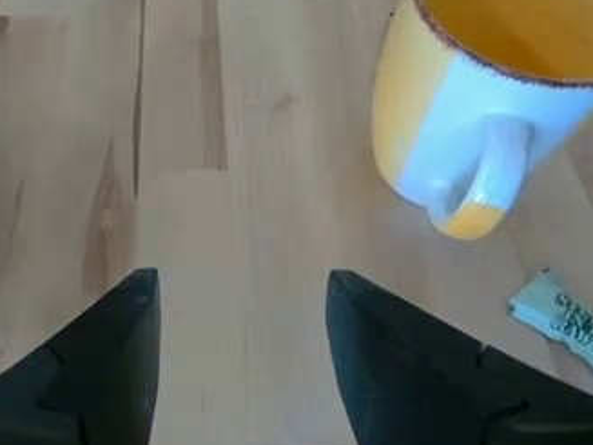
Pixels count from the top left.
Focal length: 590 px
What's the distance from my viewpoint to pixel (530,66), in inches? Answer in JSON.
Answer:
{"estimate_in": 11.1}
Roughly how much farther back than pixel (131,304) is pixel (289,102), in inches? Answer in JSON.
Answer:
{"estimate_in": 9.0}
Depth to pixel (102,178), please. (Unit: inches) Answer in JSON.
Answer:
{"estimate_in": 10.7}
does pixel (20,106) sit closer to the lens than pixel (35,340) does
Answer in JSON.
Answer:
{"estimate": false}
